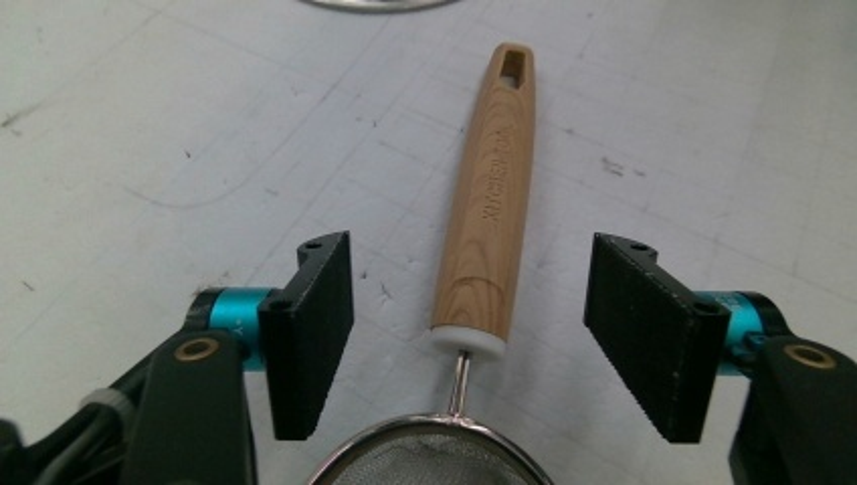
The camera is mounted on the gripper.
Q: Given a 1.3 inches finger opening, is the wooden handle narrow enough? Return JSON.
A: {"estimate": true}
Q: In the image, to move the wooden handle to the strainer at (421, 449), is the direction down or up? Return JSON.
A: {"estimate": "down"}
